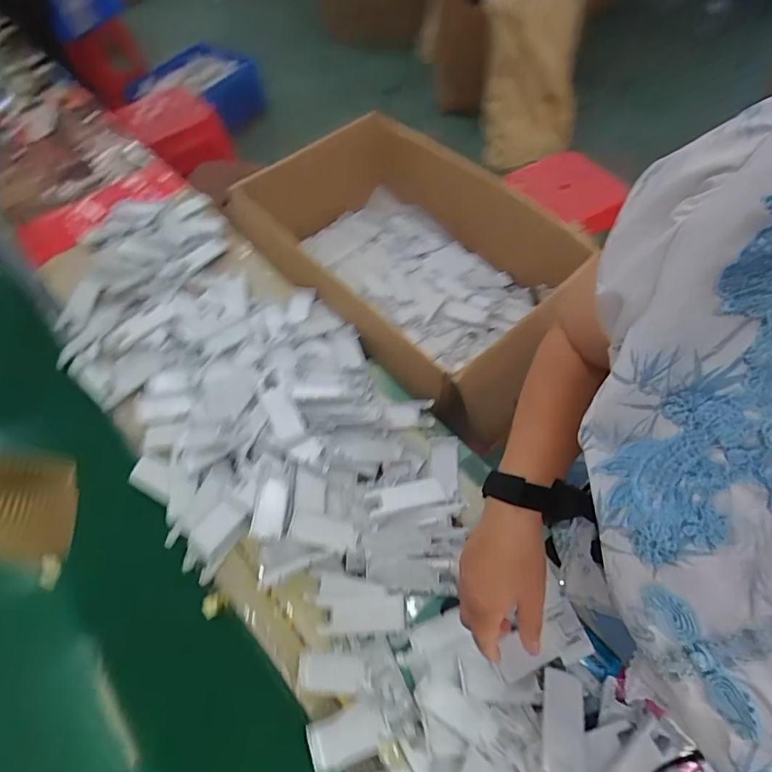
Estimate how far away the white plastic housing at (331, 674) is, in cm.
53.4
